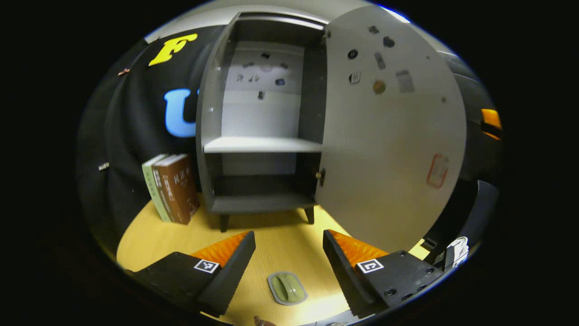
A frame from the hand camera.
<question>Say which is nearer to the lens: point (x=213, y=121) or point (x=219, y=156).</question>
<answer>point (x=213, y=121)</answer>
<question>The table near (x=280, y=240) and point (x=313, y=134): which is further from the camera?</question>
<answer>point (x=313, y=134)</answer>
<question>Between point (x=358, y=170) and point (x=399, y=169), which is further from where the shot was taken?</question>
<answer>point (x=358, y=170)</answer>
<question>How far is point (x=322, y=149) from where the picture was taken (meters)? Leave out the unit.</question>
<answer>0.427</answer>
